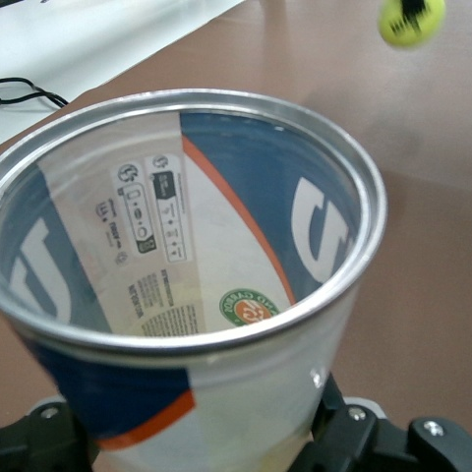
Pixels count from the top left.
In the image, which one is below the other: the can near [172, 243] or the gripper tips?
the gripper tips
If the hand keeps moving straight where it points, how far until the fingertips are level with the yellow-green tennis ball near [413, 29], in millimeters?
approximately 230 millimeters
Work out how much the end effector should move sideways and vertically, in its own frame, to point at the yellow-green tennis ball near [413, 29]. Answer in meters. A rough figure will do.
right by 0.18 meters, up by 0.25 meters
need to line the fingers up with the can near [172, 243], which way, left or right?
left
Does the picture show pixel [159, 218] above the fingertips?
yes
